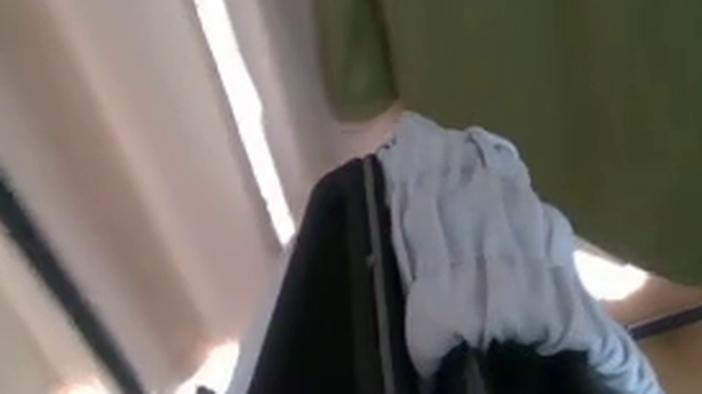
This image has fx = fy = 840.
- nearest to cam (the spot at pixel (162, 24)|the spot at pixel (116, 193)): The spot at pixel (162, 24)
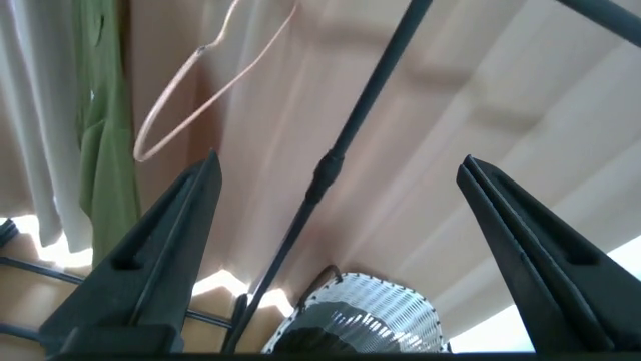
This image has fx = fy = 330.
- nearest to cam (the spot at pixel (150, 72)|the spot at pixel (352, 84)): The spot at pixel (352, 84)
